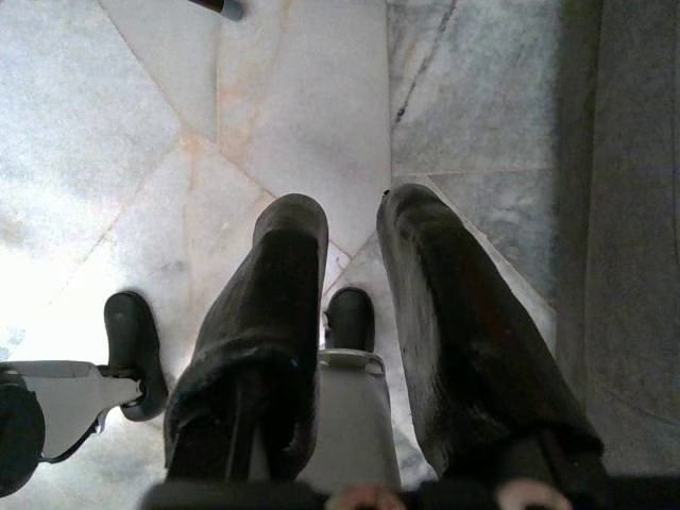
1. depth of the surface at 631,34
(in inches) Use a full sentence.
Measured from the camera, the surface at 631,34 is 13.2 in away.
2. If you measured from the camera, would the surface at 392,211 or the surface at 525,89 be closer? Use a full sentence.
In the depth comparison of the surface at 392,211 and the surface at 525,89, the closer one is the surface at 392,211.
3. I want to know how far the surface at 607,136 is from the camera. (in inches) Use a full sentence.
The distance between the lens and the surface at 607,136 is 14.4 in.
4. is the camera less than 11 in away from the surface at 473,20
Return a boolean.
False
5. Tell me the distance from the viewpoint to the surface at 192,61. (in inches) Use a full sentence.
Along the camera's viewing axis, the surface at 192,61 is 24.9 in out.
6. What distance separates the surface at 140,30 from the camera, in inches? Use a full sentence.
In camera coordinates, the surface at 140,30 has a depth of 25.0 in.
7. I'd like to know the distance between the surface at 473,20 and the surface at 525,89. (in inches) Use a full sentence.
The surface at 473,20 and the surface at 525,89 are 4.9 in apart.
